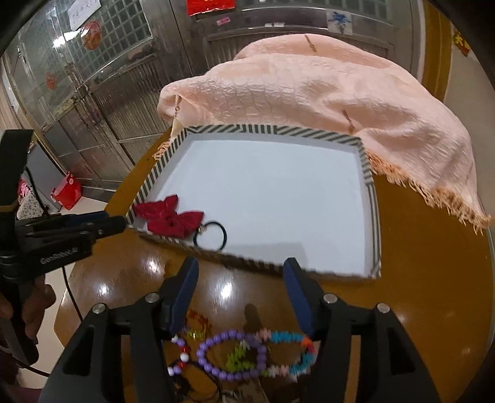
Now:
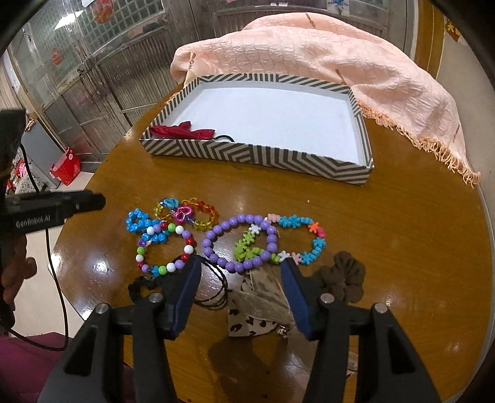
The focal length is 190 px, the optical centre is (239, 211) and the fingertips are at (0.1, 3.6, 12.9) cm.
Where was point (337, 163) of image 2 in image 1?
[339, 277]
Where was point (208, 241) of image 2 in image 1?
[202, 352]
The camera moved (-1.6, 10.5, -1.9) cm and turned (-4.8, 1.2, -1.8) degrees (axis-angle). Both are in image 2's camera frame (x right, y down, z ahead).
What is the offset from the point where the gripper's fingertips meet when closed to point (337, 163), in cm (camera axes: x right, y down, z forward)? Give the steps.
Same point in image 1: (339, 277)
Lens distortion: too large to triangulate
Depth by eye ≈ 18.5 cm
Right of the camera ≈ 10.7 cm
Down from the camera ≈ -5.3 cm
From the fingertips = (right, down, depth) - fingertips = (10.7, -5.3, 18.5) - (0.1, 3.6, 12.9) = (10.6, -8.9, 5.6) cm
Would closing now pinch that exact spot? no
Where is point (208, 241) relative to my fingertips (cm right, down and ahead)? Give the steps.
Same point in image 1: (202, 352)
Lens distortion: too large to triangulate
Depth by eye ≈ 18.8 cm
Right of the camera = (x - centre x) × depth / focal length = (208 - 239) × 18.8 / 190 = -3.1 cm
Down from the camera = (y - centre y) × depth / focal length = (241 - 211) × 18.8 / 190 = 3.0 cm
From the fingertips = (right, down, depth) - fingertips = (-3.1, 3.0, 18.8) - (0.1, 3.6, 12.9) = (-3.2, -0.6, 5.9) cm
Would closing now pinch that exact spot? no
